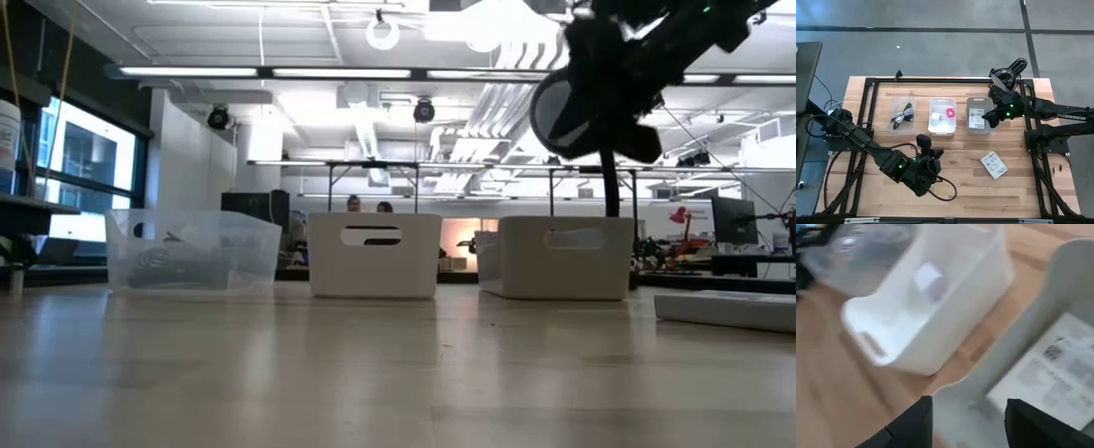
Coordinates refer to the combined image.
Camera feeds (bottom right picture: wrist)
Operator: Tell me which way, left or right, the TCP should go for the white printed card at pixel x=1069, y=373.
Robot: Right
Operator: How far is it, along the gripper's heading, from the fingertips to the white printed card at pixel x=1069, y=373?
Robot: 11.6 centimetres
